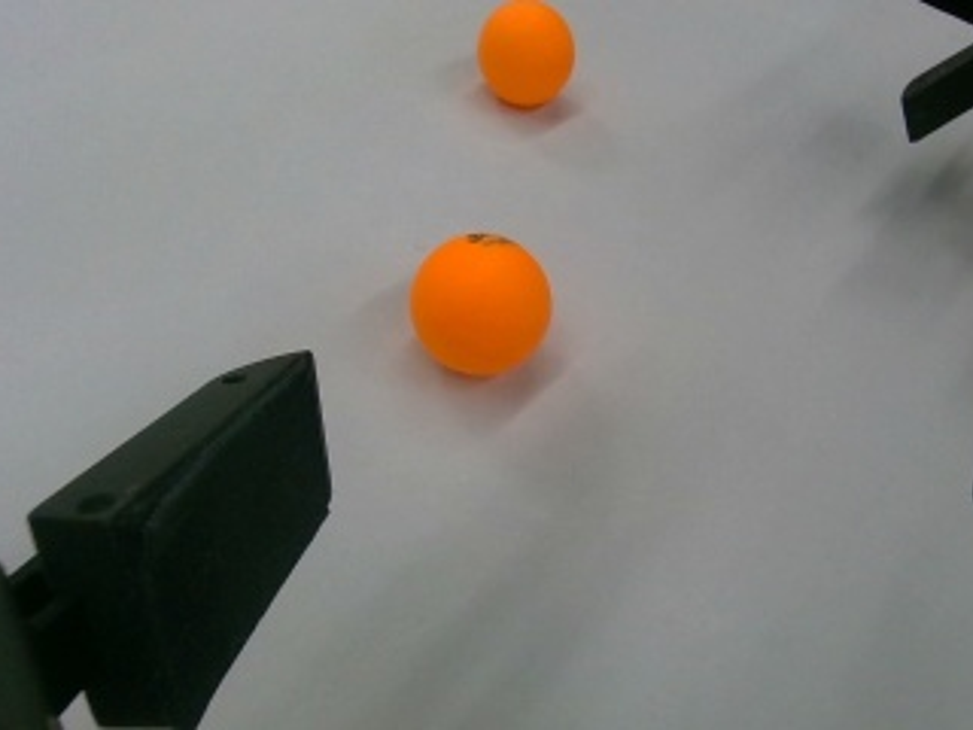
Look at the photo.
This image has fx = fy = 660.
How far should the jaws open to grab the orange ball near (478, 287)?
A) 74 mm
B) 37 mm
B) 37 mm
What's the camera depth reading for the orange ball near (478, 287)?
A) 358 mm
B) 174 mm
B) 174 mm
